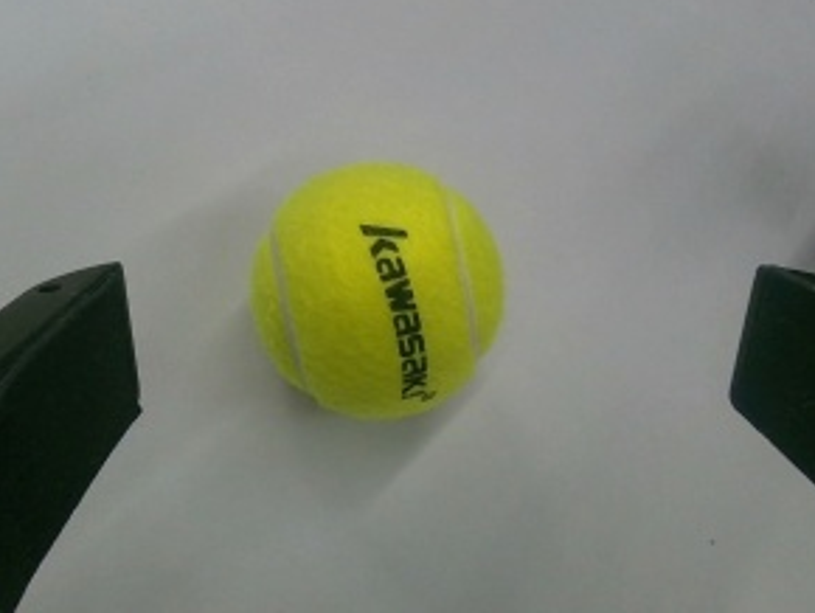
Width-wise, the tennis ball at (377, 282) comes in at 2.3in.
